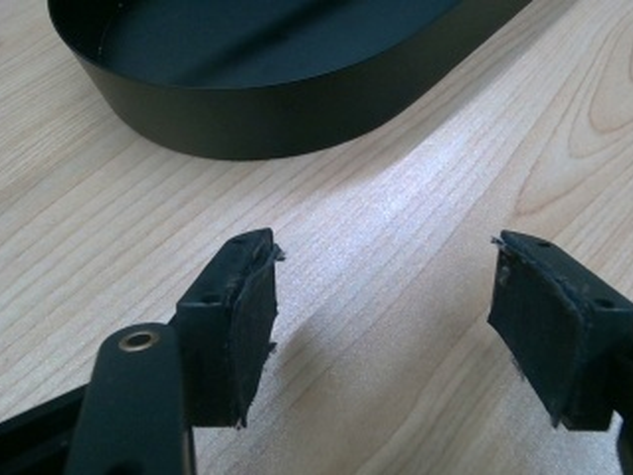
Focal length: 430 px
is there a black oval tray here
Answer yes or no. Yes.
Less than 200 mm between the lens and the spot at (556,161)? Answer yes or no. Yes.
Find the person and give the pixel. No person in view.
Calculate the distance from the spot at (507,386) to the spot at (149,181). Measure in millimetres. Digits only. 127
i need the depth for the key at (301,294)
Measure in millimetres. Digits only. Key not visible.
